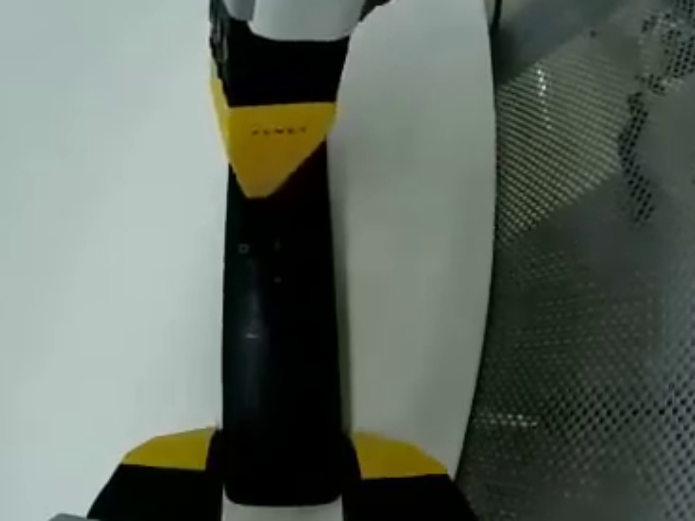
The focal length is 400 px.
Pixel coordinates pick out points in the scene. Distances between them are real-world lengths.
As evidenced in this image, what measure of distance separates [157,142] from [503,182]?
6.09 inches

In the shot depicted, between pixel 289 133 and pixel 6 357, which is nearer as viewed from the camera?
pixel 289 133

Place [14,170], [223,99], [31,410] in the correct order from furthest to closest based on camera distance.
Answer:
[14,170] > [31,410] > [223,99]

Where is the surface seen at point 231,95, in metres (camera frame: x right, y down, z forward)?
(-0.024, -0.035, 0.076)

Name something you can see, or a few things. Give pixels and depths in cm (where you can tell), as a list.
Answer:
- black remote control (276, 335): 12.3 cm
- perforated metal mesh tray (682, 316)

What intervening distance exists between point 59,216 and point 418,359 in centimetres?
15.4

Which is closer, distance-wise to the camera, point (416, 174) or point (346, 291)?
point (346, 291)

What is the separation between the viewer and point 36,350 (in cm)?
11.7

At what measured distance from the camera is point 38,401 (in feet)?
0.363

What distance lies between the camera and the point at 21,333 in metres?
0.117

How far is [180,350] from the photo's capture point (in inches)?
5.01

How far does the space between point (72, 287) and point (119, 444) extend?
0.062 m

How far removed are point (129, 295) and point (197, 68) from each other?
113 millimetres

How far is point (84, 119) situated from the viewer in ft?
0.493

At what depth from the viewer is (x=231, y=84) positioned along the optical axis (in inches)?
2.91

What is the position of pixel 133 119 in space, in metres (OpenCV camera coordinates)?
(-0.095, -0.063, 0.153)

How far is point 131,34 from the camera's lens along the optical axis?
171mm

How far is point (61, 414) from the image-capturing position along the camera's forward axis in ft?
0.366
